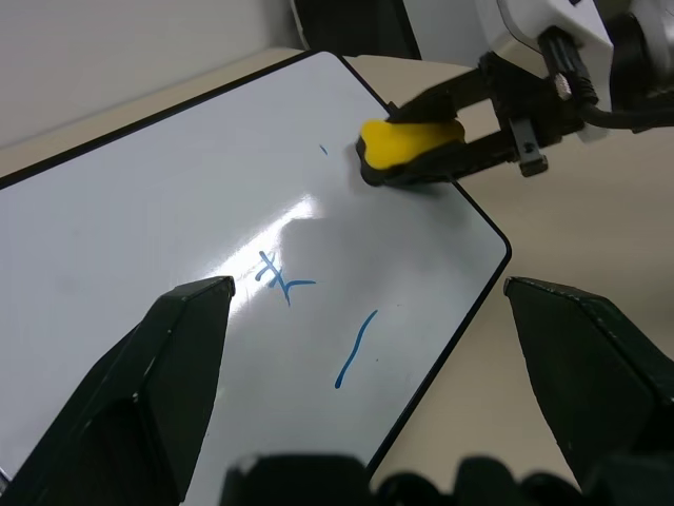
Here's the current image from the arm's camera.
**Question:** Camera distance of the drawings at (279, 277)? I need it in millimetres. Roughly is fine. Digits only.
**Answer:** 215

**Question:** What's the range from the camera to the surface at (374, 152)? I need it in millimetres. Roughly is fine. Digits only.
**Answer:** 238

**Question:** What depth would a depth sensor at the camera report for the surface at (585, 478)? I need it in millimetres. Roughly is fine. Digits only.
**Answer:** 73

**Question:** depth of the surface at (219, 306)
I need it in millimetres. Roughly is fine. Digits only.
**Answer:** 95

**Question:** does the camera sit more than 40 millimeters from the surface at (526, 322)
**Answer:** Yes.

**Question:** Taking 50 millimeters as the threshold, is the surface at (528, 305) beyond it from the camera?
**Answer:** Yes.

